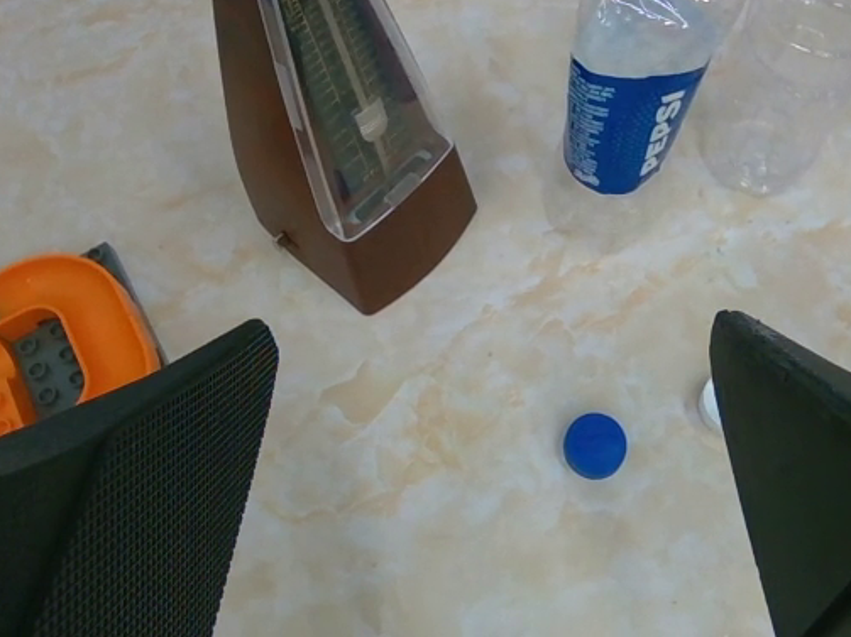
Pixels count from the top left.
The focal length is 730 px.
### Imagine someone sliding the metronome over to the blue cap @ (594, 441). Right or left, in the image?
right

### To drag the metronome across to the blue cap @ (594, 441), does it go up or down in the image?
down

